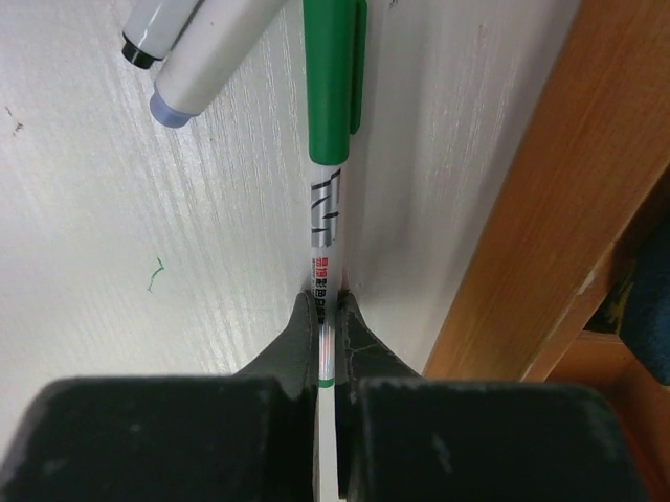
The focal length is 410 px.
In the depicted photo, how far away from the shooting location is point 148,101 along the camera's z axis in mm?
108

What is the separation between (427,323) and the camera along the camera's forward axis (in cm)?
16.1

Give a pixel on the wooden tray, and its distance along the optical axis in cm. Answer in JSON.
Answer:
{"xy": [523, 209], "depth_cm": 10.9}

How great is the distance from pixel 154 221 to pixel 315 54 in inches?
2.94

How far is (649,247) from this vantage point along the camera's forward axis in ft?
0.250

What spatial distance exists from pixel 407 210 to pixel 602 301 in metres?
0.059

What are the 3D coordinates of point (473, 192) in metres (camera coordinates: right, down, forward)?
(0.043, -0.018, 0.126)

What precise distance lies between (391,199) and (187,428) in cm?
10.4

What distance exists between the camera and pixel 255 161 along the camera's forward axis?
118 millimetres

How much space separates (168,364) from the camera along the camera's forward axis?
172mm

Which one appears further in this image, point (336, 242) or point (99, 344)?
point (99, 344)

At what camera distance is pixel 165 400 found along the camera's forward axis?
3.4cm

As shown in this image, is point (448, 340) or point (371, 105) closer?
point (371, 105)

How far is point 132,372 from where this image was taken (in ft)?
0.575

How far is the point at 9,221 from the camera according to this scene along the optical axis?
129 mm

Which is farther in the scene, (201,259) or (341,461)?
(201,259)

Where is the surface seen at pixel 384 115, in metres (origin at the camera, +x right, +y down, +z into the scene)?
(0.014, -0.037, 0.111)

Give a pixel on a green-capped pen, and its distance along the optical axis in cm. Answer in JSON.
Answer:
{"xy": [333, 84], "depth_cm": 9.3}
